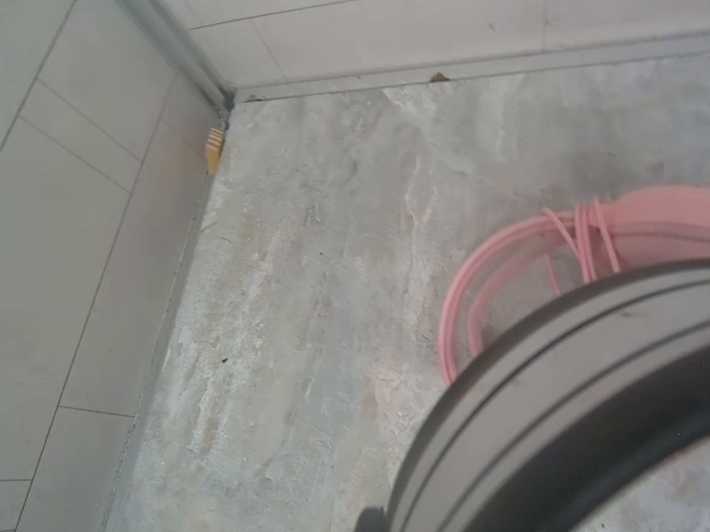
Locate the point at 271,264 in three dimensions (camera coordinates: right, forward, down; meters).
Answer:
(-0.082, 0.461, -0.001)

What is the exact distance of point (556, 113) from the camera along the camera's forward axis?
0.41 m

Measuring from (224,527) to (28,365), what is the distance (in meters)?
0.22

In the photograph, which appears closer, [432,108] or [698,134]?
[698,134]

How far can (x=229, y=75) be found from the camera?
591 millimetres

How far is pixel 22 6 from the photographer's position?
0.41 metres

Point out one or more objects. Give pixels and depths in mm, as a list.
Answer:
- pink headphones (661,224): 255 mm

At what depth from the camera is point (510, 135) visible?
16.58 inches

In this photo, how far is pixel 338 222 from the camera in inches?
17.82

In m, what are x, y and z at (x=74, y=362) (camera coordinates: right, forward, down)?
(-0.266, 0.448, 0.087)

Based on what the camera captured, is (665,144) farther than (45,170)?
No

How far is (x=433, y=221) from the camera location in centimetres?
41.6

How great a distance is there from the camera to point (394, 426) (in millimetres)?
361

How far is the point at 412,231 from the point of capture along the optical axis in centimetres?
42.1

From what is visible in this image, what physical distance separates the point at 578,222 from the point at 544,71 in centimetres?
20.7

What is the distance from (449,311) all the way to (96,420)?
0.37 m

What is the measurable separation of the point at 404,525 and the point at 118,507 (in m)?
0.46
